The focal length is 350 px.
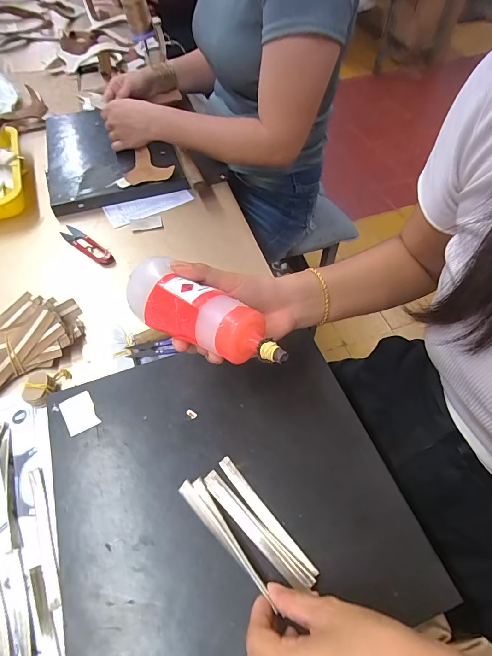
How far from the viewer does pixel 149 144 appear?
1.997ft

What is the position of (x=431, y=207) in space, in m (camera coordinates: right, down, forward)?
(0.165, -0.108, 0.309)

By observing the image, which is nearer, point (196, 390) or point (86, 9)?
point (196, 390)

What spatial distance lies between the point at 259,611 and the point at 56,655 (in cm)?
17.1

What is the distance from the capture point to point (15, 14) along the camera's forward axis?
43.41 inches

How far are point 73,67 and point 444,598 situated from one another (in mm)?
1193

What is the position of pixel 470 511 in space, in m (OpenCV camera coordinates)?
(0.217, 0.178, 0.336)

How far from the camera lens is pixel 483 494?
0.325 meters

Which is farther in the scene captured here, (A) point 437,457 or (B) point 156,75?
(B) point 156,75

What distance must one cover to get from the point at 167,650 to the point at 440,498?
285 mm

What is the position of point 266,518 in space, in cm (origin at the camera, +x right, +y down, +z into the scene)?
(1.8, 17.0, 31.0)

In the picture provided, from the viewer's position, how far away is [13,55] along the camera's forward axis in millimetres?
946

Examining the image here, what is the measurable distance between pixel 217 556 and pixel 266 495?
0.211ft

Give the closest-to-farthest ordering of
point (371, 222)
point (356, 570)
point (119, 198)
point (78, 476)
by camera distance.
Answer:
point (356, 570), point (78, 476), point (119, 198), point (371, 222)

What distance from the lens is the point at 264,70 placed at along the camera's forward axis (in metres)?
0.481

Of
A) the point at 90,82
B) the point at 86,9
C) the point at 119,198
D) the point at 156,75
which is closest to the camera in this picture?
the point at 119,198

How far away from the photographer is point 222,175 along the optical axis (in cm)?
61.1

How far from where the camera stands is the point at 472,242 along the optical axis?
0.785ft

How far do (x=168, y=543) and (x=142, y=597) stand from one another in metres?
0.041

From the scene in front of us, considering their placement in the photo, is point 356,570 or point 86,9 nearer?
point 356,570

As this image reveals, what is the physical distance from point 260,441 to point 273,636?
0.497 ft

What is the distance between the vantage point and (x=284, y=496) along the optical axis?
32.0 cm

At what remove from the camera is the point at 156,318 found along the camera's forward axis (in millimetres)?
295
